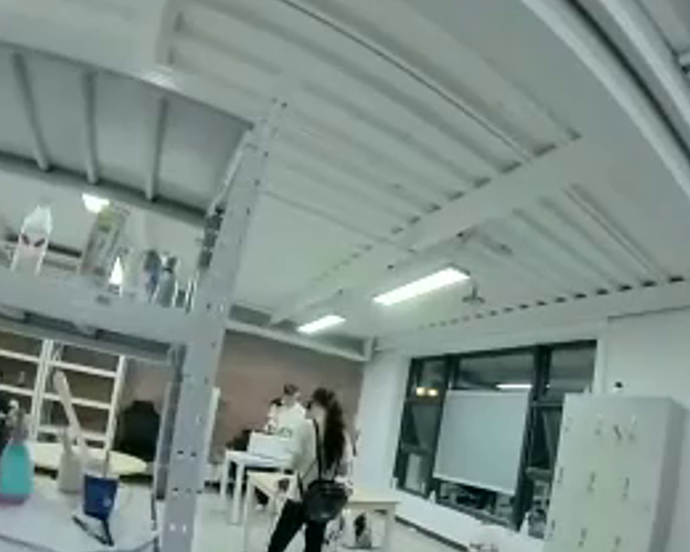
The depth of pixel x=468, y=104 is 1.96 metres.
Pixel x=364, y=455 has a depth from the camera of 5.32 metres.
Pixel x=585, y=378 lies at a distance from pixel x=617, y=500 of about 1.58 metres.
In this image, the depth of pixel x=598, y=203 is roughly 2.31 metres.
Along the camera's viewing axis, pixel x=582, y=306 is 3.49 metres out.
